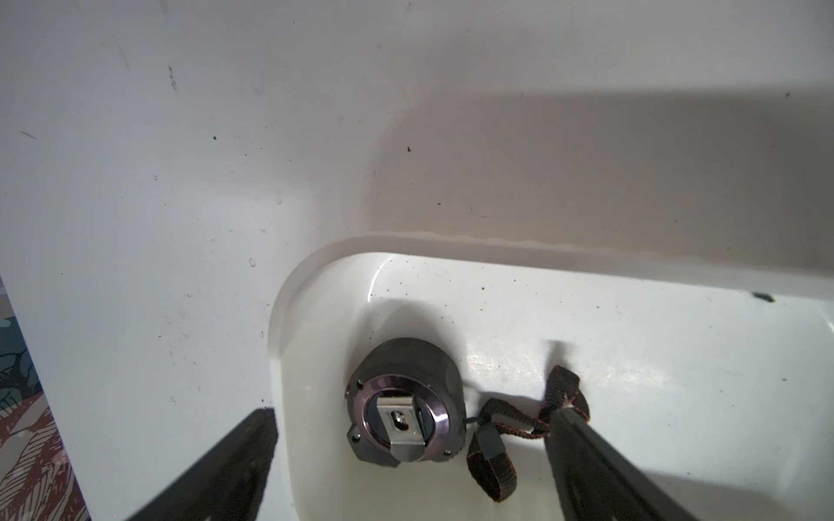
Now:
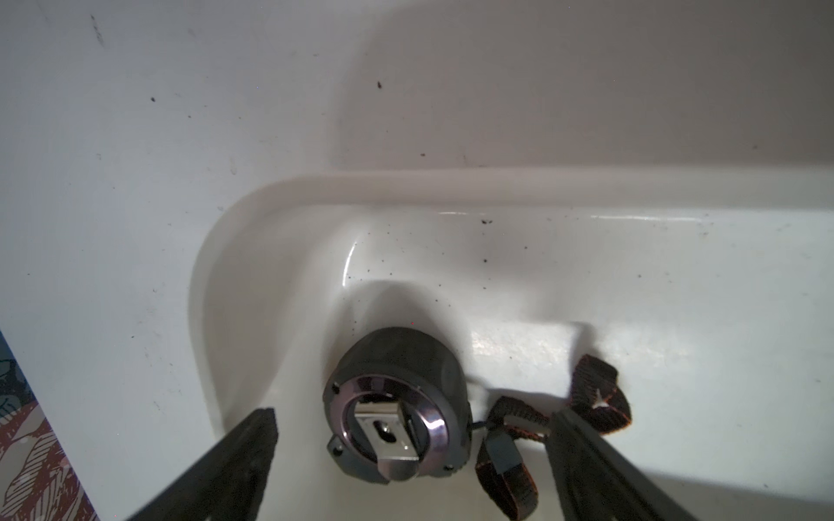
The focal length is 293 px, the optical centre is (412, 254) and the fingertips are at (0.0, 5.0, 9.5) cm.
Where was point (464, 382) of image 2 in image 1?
[461, 385]
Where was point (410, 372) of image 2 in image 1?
[422, 373]
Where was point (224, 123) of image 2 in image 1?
[275, 164]
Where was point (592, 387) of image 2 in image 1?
[561, 391]
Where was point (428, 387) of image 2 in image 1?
[437, 386]
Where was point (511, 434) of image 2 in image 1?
[497, 429]
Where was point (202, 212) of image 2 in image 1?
[247, 231]
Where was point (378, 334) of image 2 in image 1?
[395, 342]
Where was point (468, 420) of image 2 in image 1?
[464, 415]
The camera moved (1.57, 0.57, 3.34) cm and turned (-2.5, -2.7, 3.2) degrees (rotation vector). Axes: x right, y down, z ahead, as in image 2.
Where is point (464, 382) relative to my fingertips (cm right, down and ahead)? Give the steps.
In image 1: (461, 385)
Lens distortion: small
Without the rotation = (461, 385) rotated by (2.5, 2.7, -3.2) degrees = (481, 368)
Parallax in x = 481 − 464 = 17 px
Pixels from centre = 481 − 412 = 69 px
Depth = (focal length × move right − pixels from centre × move ahead) / parallax = (293 × 1.57 − 69 × 3.34) / 17 = (460.01 − 230.46) / 17 = 229.55 / 17 = 13.5 cm
Right of the camera ≈ 2.4 cm
Down from the camera ≈ 5.5 cm
From the fingertips = (right, down, depth) − fingertips = (2.4, 5.5, 13.5) − (0.0, 5.0, 9.5) = (2.4, 0.5, 4.0) cm
Would the fingertips close on that exact spot? no
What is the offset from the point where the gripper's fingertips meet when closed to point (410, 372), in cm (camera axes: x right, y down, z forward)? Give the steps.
In image 1: (422, 373)
Lens distortion: small
Without the rotation = (422, 373) rotated by (2.5, 2.7, -3.2) degrees = (442, 358)
Parallax in x = 442 − 410 = 32 px
Pixels from centre = 442 − 412 = 30 px
Depth = (focal length × move right − pixels from centre × move ahead) / parallax = (293 × 1.57 − 30 × 3.34) / 32 = (460.01 − 100.2) / 32 = 359.81 / 32 = 11.2 cm
Right of the camera ≈ -0.1 cm
Down from the camera ≈ 4.2 cm
From the fingertips = (right, down, depth) − fingertips = (-0.1, 4.2, 11.2) − (0.0, 5.0, 9.5) = (-0.1, -0.8, 1.7) cm
Would the fingertips close on that exact spot? no
